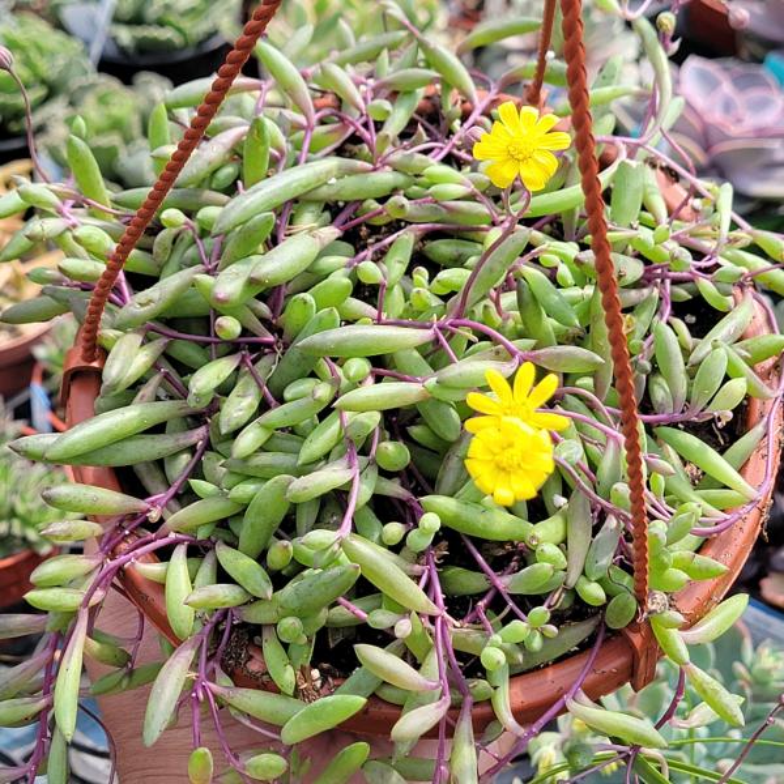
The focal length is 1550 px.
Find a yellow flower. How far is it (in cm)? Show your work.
Position in the image: (516, 401)
Endpoints: (465, 401), (552, 396)
Size in pixels = √((552 − 465)² + (401 − 396)²) = 87 px
True size ≈ 1.6 cm
Distance = focal length × true size / size in pixels = 1550 × 1.6 / 87 = 28.5 cm
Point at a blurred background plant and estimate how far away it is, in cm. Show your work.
Position in the image: (107, 124)
Endpoints: (39, 119), (147, 126)
Size in pixels = √((147 − 39)² + (126 − 119)²) = 108 px
True size ≈ 4.1 cm
Distance = focal length × true size / size in pixels = 1550 × 4.1 / 108 = 58.8 cm
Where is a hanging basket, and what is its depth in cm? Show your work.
Position in the image: (525, 685)
Endpoints: (123, 570), (729, 586)
Size in pixels = √((729 − 123)² + (586 − 570)²) = 606 px
True size ≈ 13.2 cm
Distance = focal length × true size / size in pixels = 1550 × 13.2 / 606 = 33.8 cm
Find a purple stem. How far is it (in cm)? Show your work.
Position in the image: (552, 710)
Endpoints: (489, 780), (604, 625)
Size in pixels = √((604 − 489)² + (780 − 625)²) = 193 px
True size ≈ 4.1 cm
Distance = focal length × true size / size in pixels = 1550 × 4.1 / 193 = 32.9 cm
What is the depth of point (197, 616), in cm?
33.5
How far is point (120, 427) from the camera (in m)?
0.340
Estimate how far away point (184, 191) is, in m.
0.379
